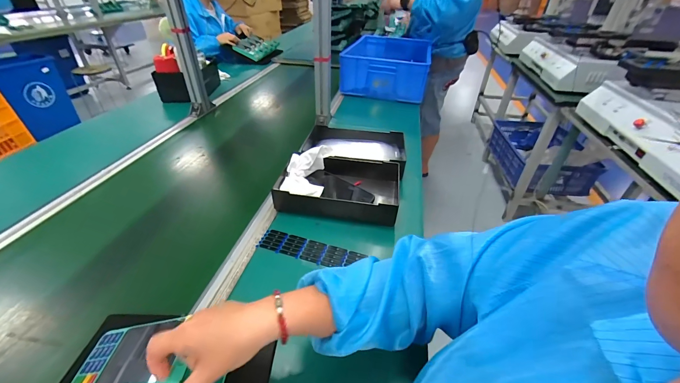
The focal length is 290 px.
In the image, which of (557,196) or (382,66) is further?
(557,196)

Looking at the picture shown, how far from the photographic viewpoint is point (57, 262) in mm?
650

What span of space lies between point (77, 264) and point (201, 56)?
0.962m

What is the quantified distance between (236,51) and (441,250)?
5.905 feet

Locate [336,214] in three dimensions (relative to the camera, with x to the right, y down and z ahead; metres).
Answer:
(-0.008, 0.045, 0.576)

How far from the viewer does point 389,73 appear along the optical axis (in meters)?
1.092

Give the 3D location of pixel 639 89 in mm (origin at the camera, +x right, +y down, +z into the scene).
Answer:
(1028, -351, 993)

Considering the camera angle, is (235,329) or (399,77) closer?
(235,329)

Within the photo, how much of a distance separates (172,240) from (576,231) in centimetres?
85.6

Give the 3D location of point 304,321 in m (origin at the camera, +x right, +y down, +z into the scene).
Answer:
(-0.036, 0.132, 0.294)

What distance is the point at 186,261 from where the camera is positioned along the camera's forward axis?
78.8 centimetres

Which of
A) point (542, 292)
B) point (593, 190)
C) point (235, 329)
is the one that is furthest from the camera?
point (593, 190)

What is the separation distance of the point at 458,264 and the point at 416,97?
0.969 m

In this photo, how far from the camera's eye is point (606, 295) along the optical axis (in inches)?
6.67

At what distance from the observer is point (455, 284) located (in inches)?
11.08

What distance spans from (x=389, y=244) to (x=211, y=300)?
0.343 m

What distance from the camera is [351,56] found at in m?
1.088

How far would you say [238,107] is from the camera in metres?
1.300

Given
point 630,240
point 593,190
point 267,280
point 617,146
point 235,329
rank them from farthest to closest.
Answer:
point 593,190
point 617,146
point 267,280
point 235,329
point 630,240

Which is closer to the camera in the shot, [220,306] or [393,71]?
[220,306]

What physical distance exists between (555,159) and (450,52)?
77.2 centimetres

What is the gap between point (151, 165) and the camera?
0.827m

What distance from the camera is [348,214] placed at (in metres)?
0.571
